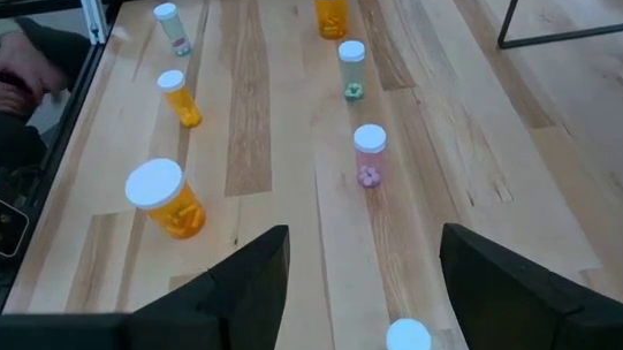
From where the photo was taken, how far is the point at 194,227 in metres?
0.341

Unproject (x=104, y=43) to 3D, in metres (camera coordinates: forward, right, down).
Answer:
(0.551, -0.296, -0.189)

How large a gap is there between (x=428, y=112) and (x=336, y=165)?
0.120m

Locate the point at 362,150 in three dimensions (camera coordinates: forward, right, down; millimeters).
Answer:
(308, 42, -20)

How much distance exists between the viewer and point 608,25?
445 millimetres

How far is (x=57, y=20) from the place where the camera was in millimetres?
604

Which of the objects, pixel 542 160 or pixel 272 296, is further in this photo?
pixel 542 160

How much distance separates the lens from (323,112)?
1.374ft

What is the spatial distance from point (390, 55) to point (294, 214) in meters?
0.246

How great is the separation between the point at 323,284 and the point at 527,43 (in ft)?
1.265

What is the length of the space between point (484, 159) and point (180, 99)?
0.314 metres

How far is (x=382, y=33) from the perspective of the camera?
1.603 feet

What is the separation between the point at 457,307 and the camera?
0.092m

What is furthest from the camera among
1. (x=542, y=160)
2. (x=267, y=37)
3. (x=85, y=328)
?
(x=267, y=37)

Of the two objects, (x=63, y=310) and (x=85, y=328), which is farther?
(x=63, y=310)

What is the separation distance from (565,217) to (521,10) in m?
0.316

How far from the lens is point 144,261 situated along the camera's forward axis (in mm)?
338

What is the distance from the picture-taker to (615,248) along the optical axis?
29.0cm

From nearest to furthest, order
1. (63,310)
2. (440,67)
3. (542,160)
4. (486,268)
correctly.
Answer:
(486,268) → (63,310) → (542,160) → (440,67)

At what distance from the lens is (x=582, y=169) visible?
335 millimetres

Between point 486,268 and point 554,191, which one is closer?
point 486,268

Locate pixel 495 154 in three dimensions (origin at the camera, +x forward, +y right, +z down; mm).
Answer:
(357, 181, -20)

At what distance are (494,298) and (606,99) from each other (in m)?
0.426
